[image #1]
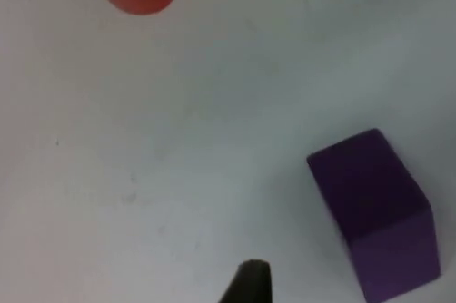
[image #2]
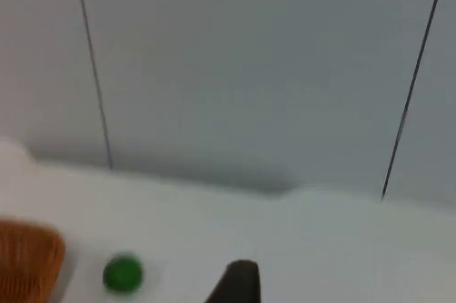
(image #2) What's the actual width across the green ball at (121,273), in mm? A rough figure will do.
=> The breadth of the green ball at (121,273) is about 43 millimeters.
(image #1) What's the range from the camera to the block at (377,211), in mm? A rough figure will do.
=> The block at (377,211) appears at a camera distance of 175 millimeters.
